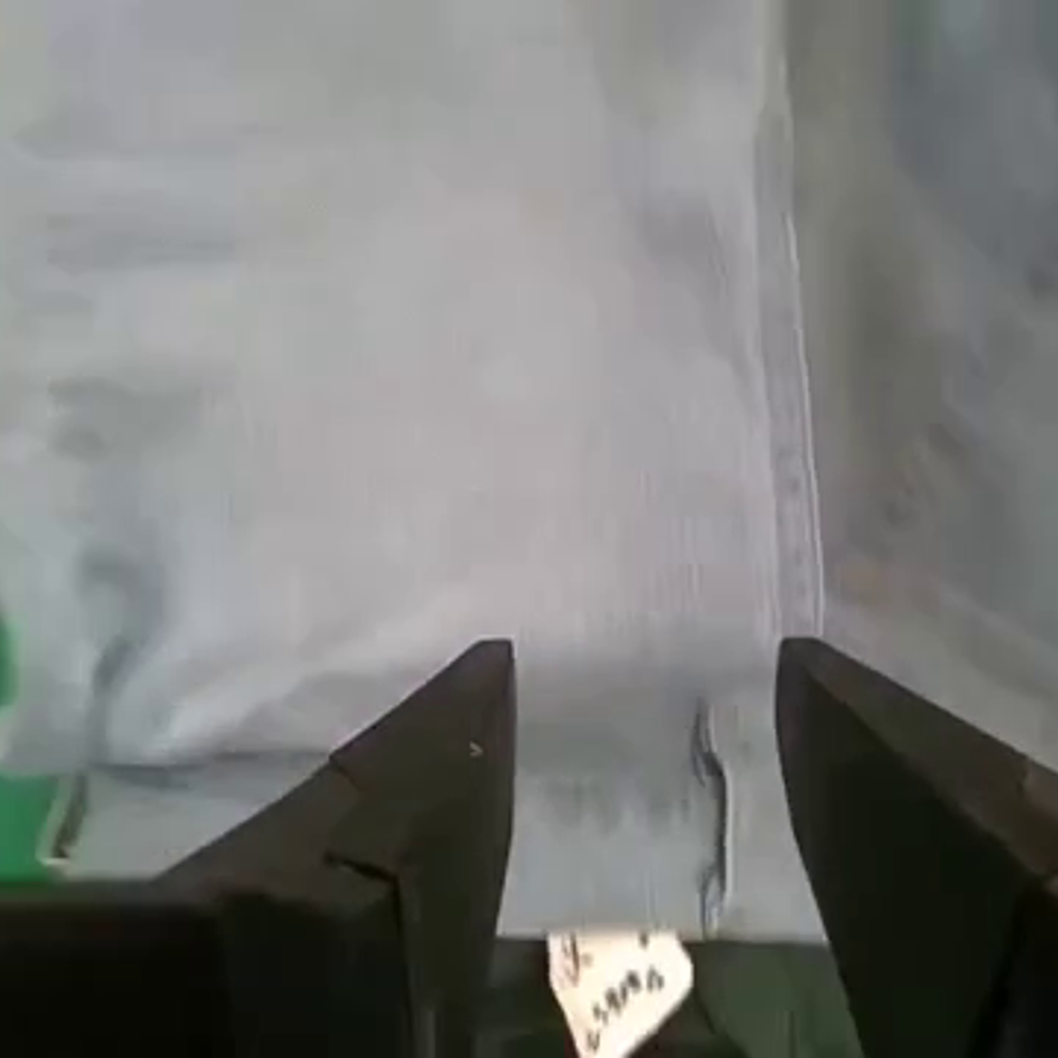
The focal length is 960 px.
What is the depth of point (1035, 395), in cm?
26.9
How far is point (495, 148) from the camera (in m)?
0.266
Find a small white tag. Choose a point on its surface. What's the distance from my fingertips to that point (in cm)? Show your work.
Where the fingertips would meet: pixel (658, 695), depth ≈ 10.9 cm
Small white tag: pixel (618, 968), depth ≈ 24.5 cm
Ahead = object depth − fingertip depth = 24.5 − 10.9 = 13.6 cm
Right of the fingertips ≈ 0.3 cm
Down from the fingertips ≈ 9.4 cm
Distance = √(ahead² + right² + down²) = √(13.6² + 0.3² + 9.4²) = 16.5 cm
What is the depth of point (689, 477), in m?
0.259
